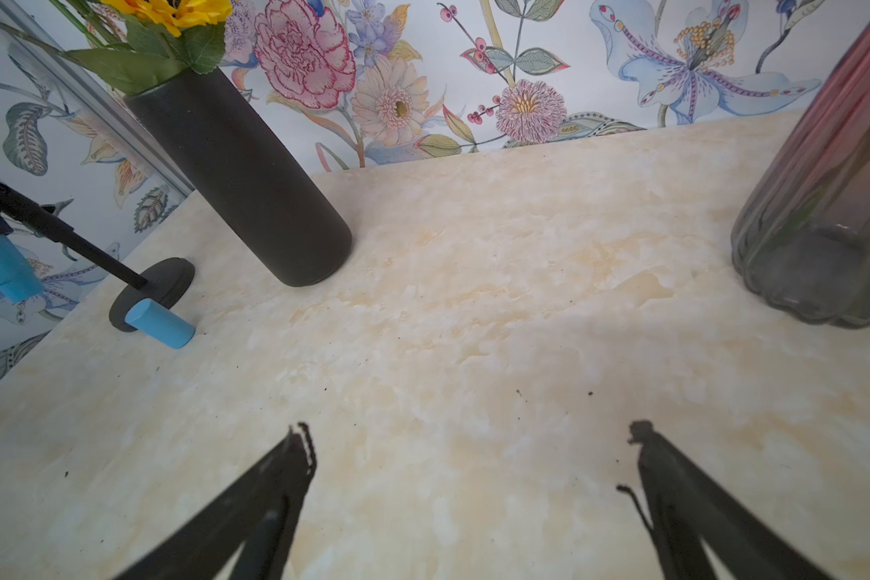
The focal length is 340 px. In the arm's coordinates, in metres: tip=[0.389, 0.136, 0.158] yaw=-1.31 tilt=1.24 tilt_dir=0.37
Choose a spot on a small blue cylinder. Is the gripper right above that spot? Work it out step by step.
Small blue cylinder: at (158, 323)
Spot straight below the gripper: (543, 538)
Offset right in the picture ≈ -0.395 m
Offset up in the picture ≈ 0.182 m
Picture right, in the arm's axes = (cos(yaw), sin(yaw)) = (cos(-1.31), sin(-1.31)) = (0.258, -0.966)
Picture up, in the arm's axes = (-sin(yaw), cos(yaw)) = (0.966, 0.258)
Move = offset right × picture right + offset up × picture up = -0.395 × (0.258, -0.966) + 0.182 × (0.966, 0.258) = (0.074, 0.429) m
Goal = tip + move = (0.389, 0.136) + (0.074, 0.429) = (0.463, 0.565) m
Distance to move = √(0.074² + 0.429²) = 0.435 m
Lined up (within 0.02 m)? 0.435 ≥ 0.02, so no
